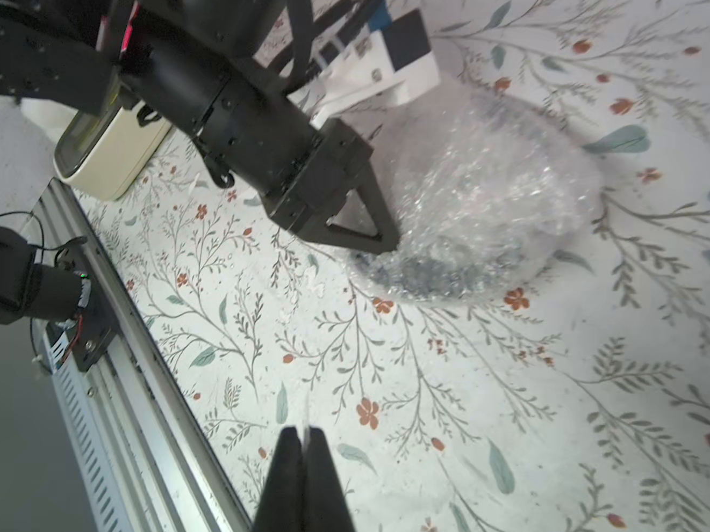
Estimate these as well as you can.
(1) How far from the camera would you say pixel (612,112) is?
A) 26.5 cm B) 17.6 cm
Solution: A) 26.5 cm
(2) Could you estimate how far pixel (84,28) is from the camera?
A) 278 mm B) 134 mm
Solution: B) 134 mm
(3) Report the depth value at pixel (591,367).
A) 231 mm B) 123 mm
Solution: A) 231 mm
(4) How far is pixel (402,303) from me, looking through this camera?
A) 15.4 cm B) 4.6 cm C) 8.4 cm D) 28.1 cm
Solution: D) 28.1 cm
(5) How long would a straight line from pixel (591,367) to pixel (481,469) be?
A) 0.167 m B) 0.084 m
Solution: B) 0.084 m
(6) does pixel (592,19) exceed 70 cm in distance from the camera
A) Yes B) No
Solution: B) No
